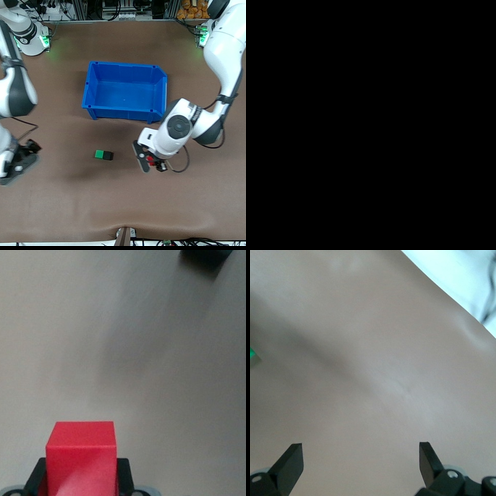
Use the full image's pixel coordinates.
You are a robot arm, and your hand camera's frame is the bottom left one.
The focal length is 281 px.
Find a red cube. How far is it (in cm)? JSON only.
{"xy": [82, 463], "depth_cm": 13.6}
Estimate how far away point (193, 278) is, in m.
0.257
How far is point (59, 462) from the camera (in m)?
0.137
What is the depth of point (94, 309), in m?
0.262
